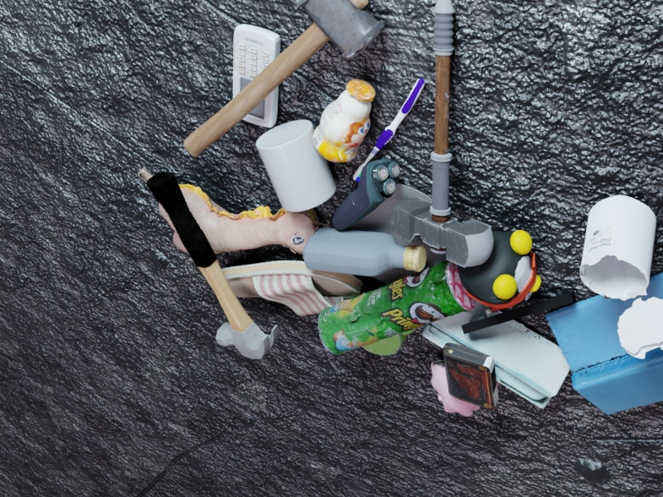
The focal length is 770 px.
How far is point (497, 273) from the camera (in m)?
0.933
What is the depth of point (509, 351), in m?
1.034
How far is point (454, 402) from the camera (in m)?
1.128
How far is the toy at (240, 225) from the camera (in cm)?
113.8
